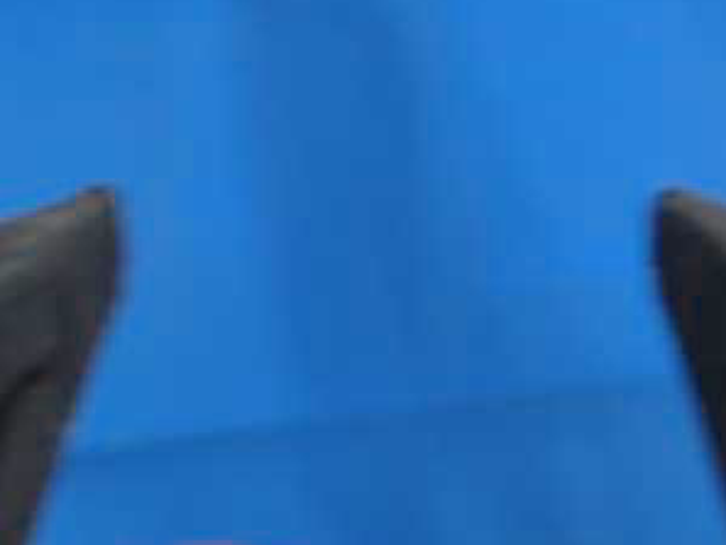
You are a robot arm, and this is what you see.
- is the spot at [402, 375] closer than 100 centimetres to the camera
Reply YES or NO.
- YES
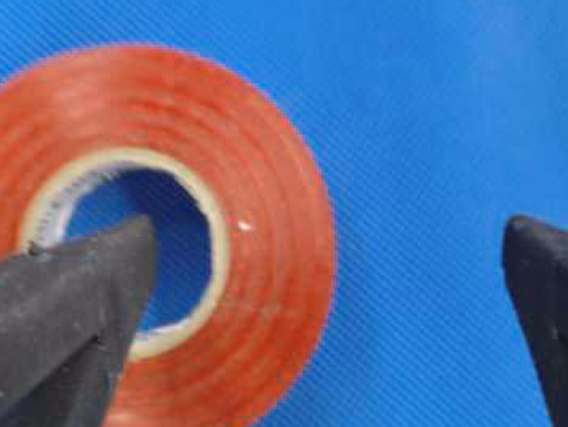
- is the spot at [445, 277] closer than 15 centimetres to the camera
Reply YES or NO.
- NO
